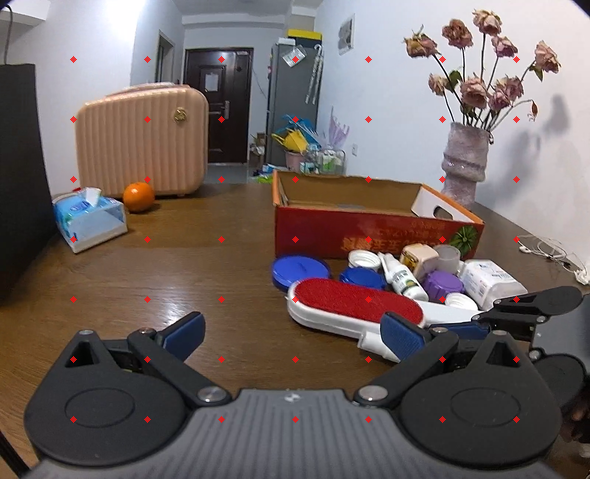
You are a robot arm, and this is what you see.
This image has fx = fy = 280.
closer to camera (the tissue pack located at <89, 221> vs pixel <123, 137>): The tissue pack located at <89, 221>
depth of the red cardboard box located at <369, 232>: 14 inches
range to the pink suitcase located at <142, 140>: 18 inches
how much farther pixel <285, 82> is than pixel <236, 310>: 95 inches
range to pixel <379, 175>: 63 inches
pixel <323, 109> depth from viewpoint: 103 inches
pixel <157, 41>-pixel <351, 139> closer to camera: Pixel <351, 139>
